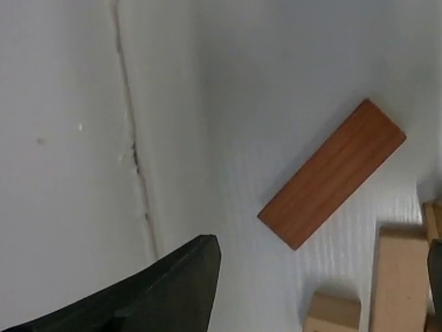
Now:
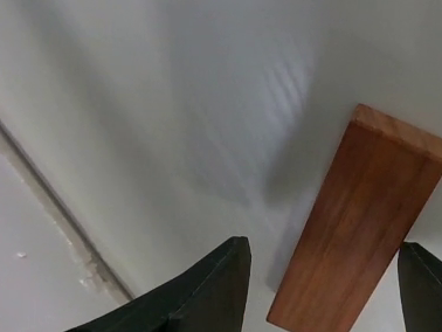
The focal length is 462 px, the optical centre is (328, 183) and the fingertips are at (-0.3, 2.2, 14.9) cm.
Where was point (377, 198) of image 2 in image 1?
[363, 146]
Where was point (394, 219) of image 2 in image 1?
[367, 163]
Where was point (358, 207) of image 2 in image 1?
[350, 149]
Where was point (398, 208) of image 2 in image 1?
[371, 157]
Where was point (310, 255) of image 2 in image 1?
[308, 174]
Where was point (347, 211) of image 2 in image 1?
[343, 150]
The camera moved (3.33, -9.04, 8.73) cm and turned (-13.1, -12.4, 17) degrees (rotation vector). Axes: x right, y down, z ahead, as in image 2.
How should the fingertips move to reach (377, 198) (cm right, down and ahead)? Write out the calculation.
Match in image 1: (363, 146)
Lens distortion: small
Without the rotation = (363, 146) rotated by (13.1, 12.4, -17) degrees = (440, 8)
Disparity in y = 8 - 198 = -190 px
Pixels from centre = 8 - 183 = -175 px
Depth = (focal length * move down - pixels from centre * move ahead) / disparity = (462 * (-9.04) - (-175) * 8.73) / (-190) = (-4176.48 - (-1527.75)) / (-190) = -2648.73 / (-190) = 13.9 cm
Right of the camera = (x - centre x) * depth / focal length = (377 - 328) * 13.9 / 462 = 1.5 cm
Down from the camera = (y - centre y) * depth / focal length = (198 - 183) * 13.9 / 462 = 0.5 cm
Offset = (right, down, depth) - fingertips = (1.5, 0.5, 13.9) - (-0.3, 2.2, 14.9) = (1.8, -1.7, -1.0) cm
Between the fingers? no
